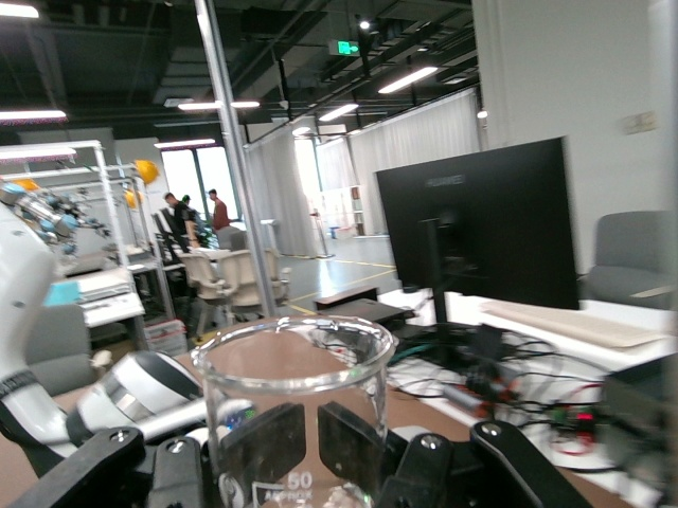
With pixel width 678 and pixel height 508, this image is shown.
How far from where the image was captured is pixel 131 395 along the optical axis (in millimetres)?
306

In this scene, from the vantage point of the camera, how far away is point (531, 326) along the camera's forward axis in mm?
1061

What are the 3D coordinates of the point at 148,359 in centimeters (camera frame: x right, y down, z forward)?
(-15.3, 8.3, 32.5)

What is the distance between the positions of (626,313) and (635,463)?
25.73 inches

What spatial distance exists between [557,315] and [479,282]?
12.49 inches

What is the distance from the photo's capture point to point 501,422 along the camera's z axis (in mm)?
109

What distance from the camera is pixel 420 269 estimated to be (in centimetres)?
107.1

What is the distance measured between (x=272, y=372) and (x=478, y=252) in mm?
827

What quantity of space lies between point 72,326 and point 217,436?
220.6 centimetres

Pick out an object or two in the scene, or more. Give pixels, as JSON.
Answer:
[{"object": "glass beaker", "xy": [296, 392]}]

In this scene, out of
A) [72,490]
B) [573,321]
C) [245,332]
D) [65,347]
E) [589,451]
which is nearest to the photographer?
[72,490]

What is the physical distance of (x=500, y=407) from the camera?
71.5 cm

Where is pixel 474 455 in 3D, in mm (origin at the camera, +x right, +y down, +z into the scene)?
(33, 50, 102)

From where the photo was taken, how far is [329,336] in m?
0.130

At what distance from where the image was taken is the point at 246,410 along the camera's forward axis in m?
0.093

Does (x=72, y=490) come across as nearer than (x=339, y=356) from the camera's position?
Yes

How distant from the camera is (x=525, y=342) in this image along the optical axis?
0.955 metres

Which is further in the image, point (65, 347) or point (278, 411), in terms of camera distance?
point (65, 347)
